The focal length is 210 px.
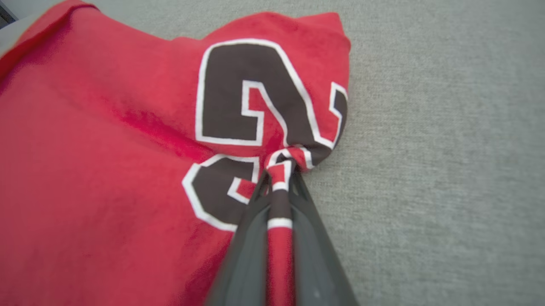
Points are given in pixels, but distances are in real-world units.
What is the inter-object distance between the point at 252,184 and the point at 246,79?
0.045 m

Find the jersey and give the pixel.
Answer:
(106, 149)

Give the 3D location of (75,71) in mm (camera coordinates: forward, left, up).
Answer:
(107, 104, 43)

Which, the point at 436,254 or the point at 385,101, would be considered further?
the point at 385,101

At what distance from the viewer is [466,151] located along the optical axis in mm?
92

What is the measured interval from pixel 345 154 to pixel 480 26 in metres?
0.150

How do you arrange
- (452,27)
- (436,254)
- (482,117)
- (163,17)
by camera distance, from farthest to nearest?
(163,17) → (452,27) → (482,117) → (436,254)

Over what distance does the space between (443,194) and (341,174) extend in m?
0.042

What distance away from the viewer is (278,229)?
68mm

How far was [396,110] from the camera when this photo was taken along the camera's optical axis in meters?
0.107

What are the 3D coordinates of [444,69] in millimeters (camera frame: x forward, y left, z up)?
(119, -101, 49)

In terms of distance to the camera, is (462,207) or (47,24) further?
(47,24)

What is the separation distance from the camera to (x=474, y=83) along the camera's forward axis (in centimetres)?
11.1

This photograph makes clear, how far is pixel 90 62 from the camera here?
107 mm

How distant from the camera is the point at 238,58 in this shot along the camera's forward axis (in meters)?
0.088

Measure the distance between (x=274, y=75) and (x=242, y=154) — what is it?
0.122 ft

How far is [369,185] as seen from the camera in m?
0.091

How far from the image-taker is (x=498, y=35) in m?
0.132
